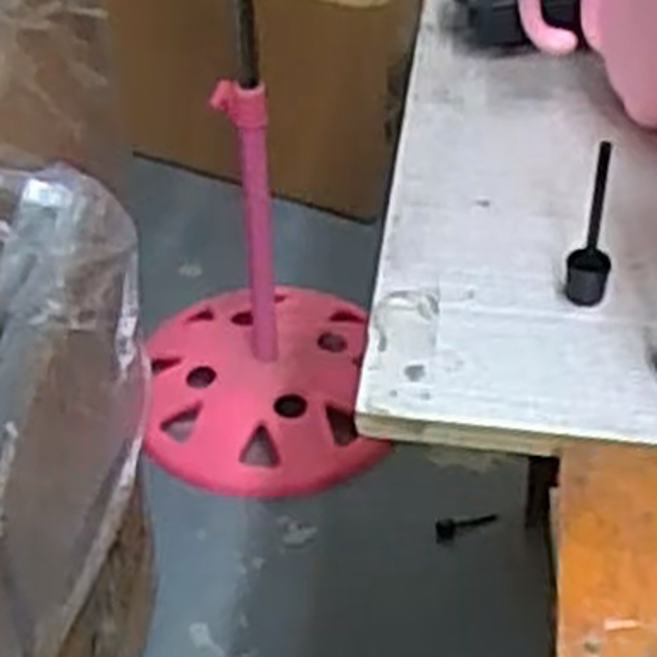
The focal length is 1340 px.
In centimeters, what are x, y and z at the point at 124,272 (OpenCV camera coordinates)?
(-14.2, -3.9, 92.3)

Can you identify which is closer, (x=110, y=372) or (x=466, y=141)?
(x=466, y=141)

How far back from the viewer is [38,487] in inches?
31.81

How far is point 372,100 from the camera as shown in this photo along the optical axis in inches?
58.06

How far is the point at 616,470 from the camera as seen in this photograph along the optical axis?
41.5 centimetres

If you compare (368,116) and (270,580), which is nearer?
(270,580)

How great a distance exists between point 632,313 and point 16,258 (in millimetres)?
578

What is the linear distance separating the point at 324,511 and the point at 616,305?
2.885 ft

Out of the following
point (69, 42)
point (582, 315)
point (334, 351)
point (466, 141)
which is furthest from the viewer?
point (334, 351)

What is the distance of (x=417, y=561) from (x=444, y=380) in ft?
2.829

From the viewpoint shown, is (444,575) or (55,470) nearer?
(55,470)

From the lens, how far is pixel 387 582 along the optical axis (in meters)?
1.284

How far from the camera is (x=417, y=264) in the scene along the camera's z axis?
1.606 ft

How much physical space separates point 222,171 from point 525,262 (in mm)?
1236

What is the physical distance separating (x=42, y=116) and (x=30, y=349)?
19.03 inches

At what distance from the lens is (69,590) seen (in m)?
0.894

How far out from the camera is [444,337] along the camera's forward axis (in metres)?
0.462

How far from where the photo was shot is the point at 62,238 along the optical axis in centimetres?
91.3

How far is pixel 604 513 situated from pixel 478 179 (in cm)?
17.0

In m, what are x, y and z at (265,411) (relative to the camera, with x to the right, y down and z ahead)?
(-0.065, 0.084, 1.383)

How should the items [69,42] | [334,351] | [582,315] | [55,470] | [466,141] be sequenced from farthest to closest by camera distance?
[334,351], [69,42], [55,470], [466,141], [582,315]

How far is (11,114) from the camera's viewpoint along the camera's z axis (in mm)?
1204

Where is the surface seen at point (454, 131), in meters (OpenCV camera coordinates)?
(0.052, -0.082, 0.557)
